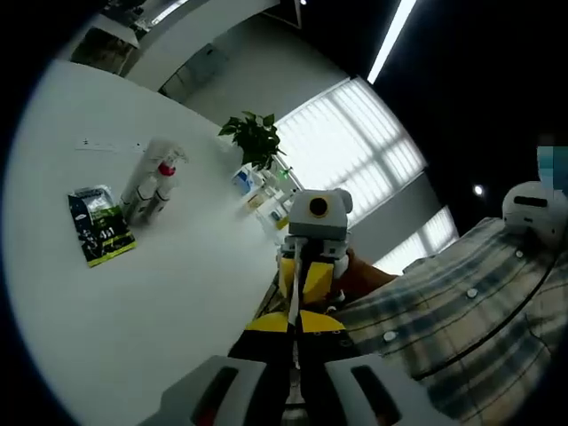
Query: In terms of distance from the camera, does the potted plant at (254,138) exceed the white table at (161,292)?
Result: Yep
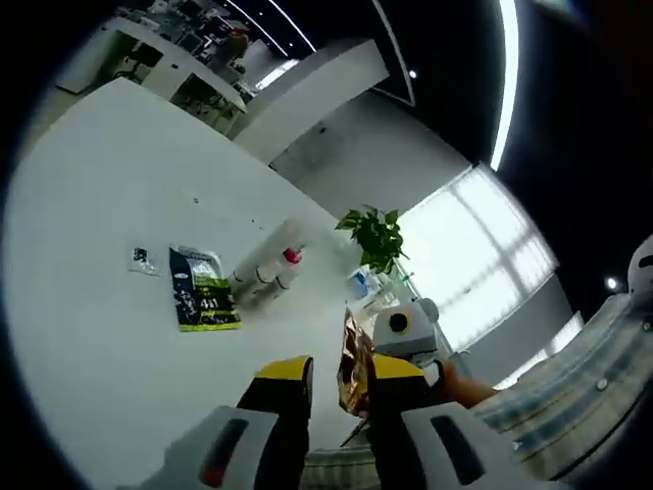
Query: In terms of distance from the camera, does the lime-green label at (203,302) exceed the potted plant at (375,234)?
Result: Nope
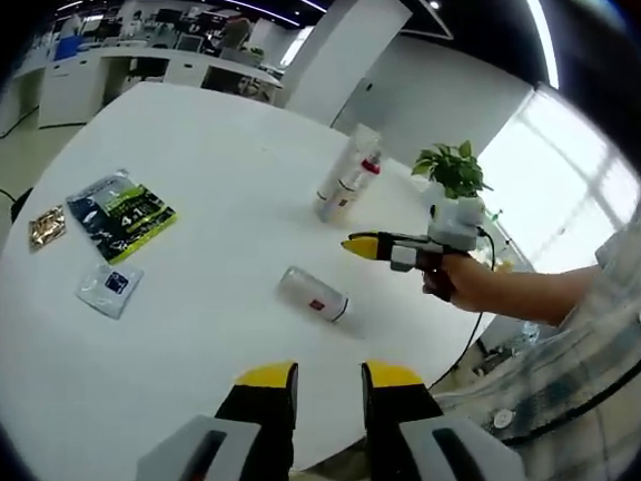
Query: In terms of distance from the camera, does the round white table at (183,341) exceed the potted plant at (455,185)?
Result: Nope
